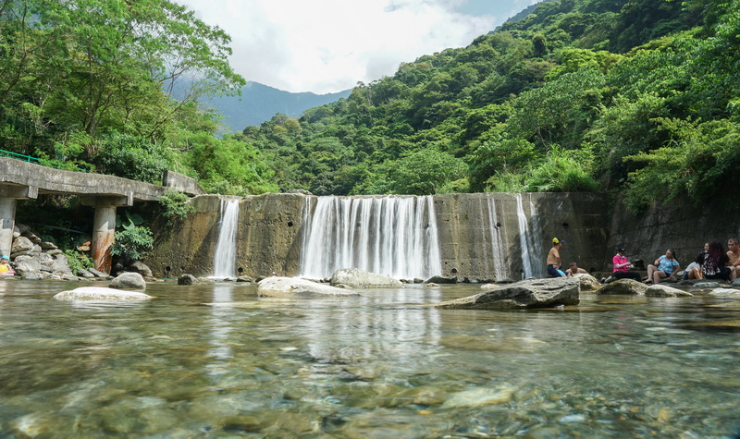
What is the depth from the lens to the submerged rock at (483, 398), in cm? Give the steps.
Opposite edges: (446, 399), (512, 395)
Physical span across the line of sight ≈ 22.4 cm
Apparent span = √((512 − 446)² + (399 − 395)²) = 66 px
Focal length ≈ 460 px
Depth = focal length × physical span ÷ apparent span = 460 × 22.4 ÷ 66 = 156.1 cm
